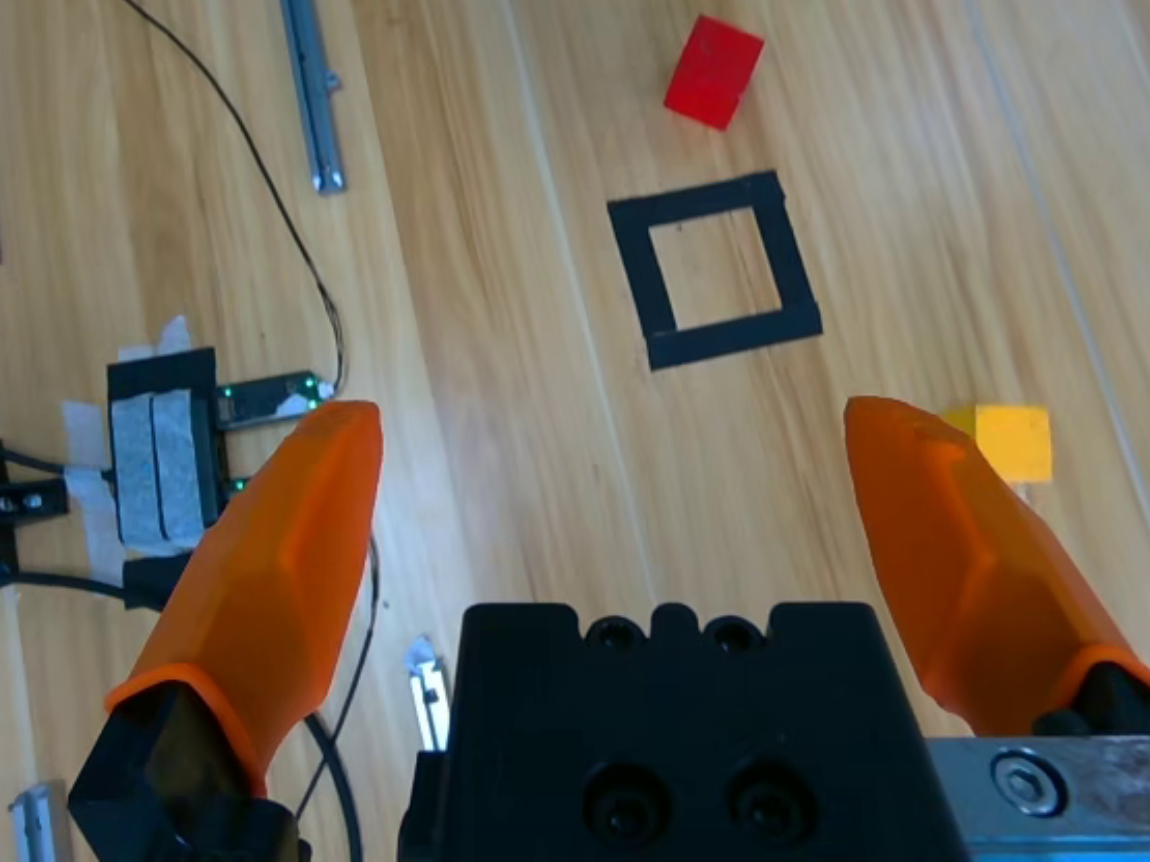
In reality, the red cube located at [717, 63] is 4 centimetres wide.
In camera coordinates, the turned yellow cube located at [1012, 436] has a depth of 42 centimetres.
To grasp the black square located at [759, 193], the gripper must open about 10 centimetres.
From where the picture was taken, the black square located at [759, 193] is about 47 centimetres away.
